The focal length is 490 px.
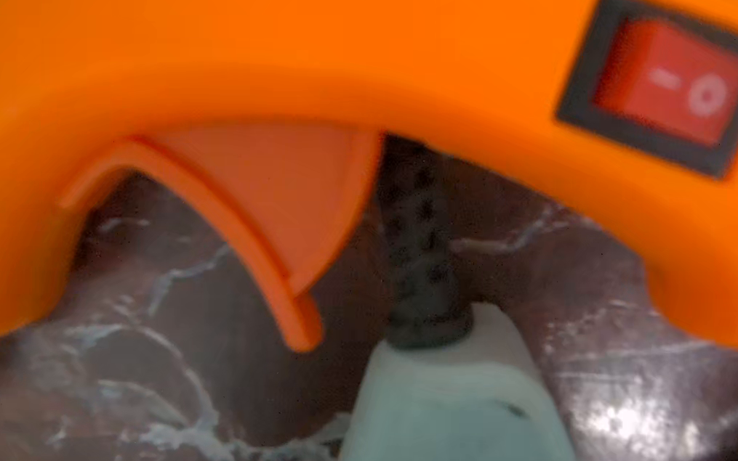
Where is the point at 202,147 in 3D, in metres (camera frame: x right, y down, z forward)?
(-0.019, -0.009, 0.059)

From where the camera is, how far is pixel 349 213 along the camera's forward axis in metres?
0.056

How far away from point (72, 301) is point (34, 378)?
0.059ft

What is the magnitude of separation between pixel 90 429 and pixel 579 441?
0.092 m

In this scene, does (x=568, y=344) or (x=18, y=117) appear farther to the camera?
(x=568, y=344)

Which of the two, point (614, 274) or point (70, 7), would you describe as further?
point (614, 274)

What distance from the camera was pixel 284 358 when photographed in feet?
0.286

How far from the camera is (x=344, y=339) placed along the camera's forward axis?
8.5cm

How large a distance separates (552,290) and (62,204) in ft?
0.234

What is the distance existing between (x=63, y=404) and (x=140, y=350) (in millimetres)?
20

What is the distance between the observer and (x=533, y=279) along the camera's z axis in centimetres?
7.8

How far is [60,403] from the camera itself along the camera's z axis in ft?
0.312

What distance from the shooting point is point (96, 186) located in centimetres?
6.5

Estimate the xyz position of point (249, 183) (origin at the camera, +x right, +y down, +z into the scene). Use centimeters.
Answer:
(-1.4, -0.5, 5.9)

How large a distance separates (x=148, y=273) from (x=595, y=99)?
0.245ft

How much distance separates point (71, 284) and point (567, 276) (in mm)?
84

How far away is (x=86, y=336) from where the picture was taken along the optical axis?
9.1 centimetres

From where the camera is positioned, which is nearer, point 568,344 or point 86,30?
point 86,30

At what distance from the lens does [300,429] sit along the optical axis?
3.56 inches

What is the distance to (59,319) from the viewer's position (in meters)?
0.091

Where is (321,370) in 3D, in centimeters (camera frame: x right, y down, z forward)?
(-0.8, 2.4, 8.7)
